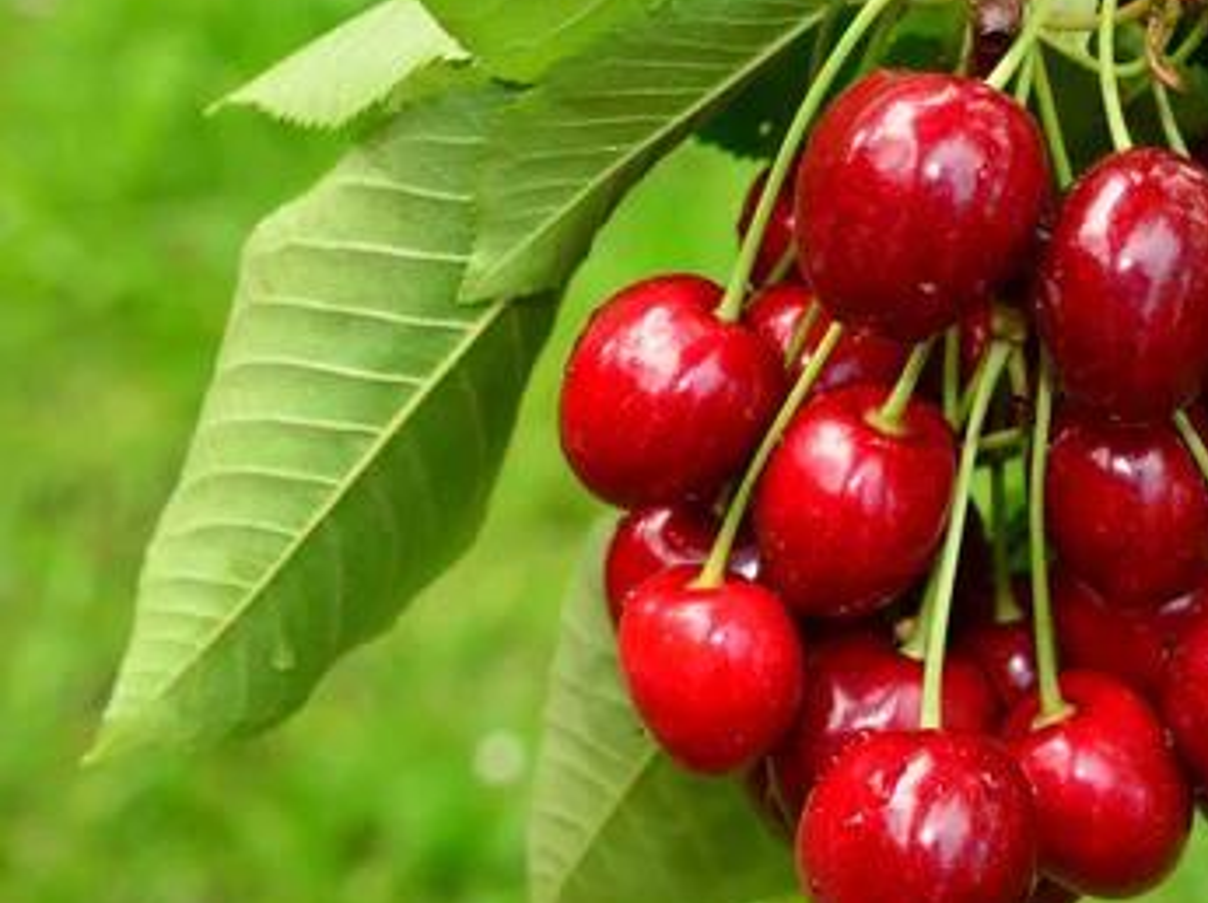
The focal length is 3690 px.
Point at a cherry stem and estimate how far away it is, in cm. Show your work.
Location: (957, 537)
Edge pixels: (922, 729), (996, 341)
Apparent size = sqrt((996 - 922)^2 + (729 - 341)^2) = 395 px
Real size: about 3.6 cm
Distance from the camera = focal length * real size / apparent size = 3690 * 3.6 / 395 = 33.6 cm
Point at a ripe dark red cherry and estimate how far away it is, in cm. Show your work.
Location: (919, 201)
Edge pixels: (838, 320), (989, 89)
Apparent size = sqrt((989 - 838)^2 + (320 - 89)^2) = 276 px
Real size: about 2.4 cm
Distance from the camera = focal length * real size / apparent size = 3690 * 2.4 / 276 = 32.1 cm
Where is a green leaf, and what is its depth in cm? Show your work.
Location: (330, 442)
Edge pixels: (183, 743), (484, 92)
Apparent size = sqrt((484 - 183)^2 + (743 - 92)^2) = 717 px
Real size: about 7.2 cm
Distance from the camera = focal length * real size / apparent size = 3690 * 7.2 / 717 = 37.1 cm
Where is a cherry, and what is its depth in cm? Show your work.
Location: (1139, 285)
Edge pixels: (1118, 421), (1160, 152)
Apparent size = sqrt((1160 - 1118)^2 + (421 - 152)^2) = 272 px
Real size: about 2.4 cm
Distance from the camera = focal length * real size / apparent size = 3690 * 2.4 / 272 = 32.6 cm
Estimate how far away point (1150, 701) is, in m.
0.347
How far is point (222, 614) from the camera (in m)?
0.370
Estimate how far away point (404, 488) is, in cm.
37.5
